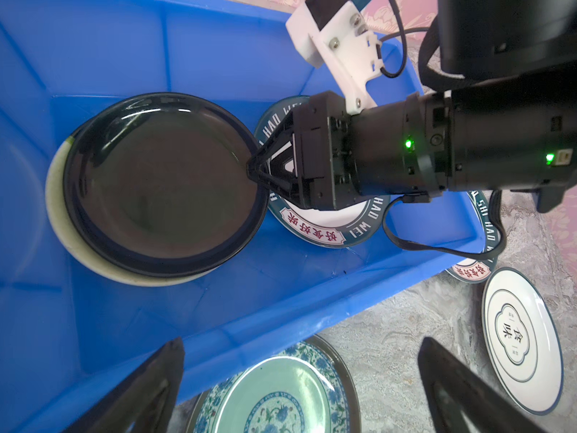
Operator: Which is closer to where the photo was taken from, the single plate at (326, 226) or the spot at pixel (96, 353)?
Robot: The spot at pixel (96, 353)
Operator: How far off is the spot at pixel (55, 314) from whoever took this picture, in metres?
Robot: Roughly 0.167 m
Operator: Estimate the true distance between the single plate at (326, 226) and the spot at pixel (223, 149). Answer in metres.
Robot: Roughly 0.128 m
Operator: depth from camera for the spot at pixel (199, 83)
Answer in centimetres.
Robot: Roughly 24.6 cm
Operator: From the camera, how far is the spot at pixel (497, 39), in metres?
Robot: Roughly 0.086 m
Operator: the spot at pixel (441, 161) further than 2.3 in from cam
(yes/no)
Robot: Yes
